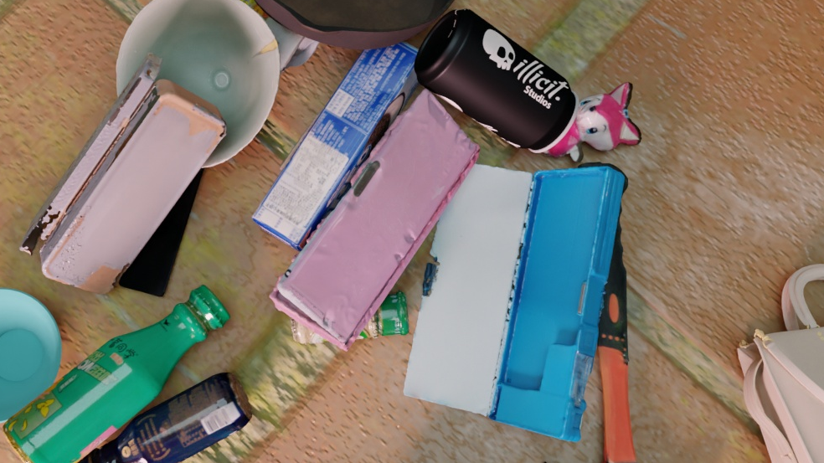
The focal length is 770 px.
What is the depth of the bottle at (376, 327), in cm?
72.5
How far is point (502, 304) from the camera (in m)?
0.70
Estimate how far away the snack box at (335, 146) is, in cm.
75.0
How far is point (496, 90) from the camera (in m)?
0.68
